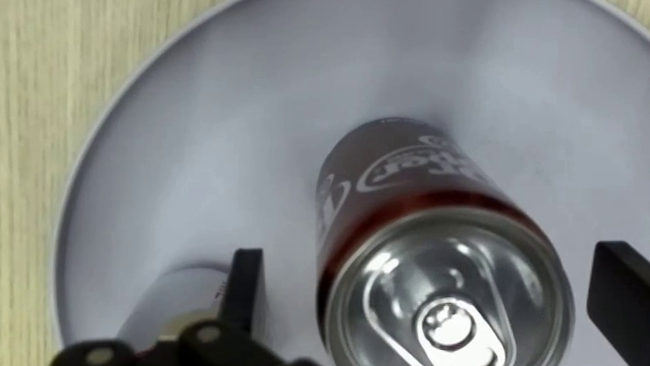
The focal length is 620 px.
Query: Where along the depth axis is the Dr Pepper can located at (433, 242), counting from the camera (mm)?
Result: 137 millimeters
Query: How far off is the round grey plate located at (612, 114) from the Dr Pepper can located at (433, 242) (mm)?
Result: 127 millimeters
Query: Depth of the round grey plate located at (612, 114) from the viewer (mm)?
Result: 229 millimeters
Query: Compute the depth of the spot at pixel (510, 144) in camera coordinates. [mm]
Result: 232 millimeters
